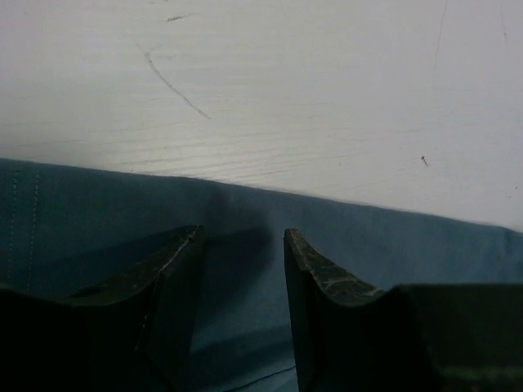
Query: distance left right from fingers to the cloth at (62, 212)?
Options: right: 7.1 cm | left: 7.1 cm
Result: left: 7.1 cm
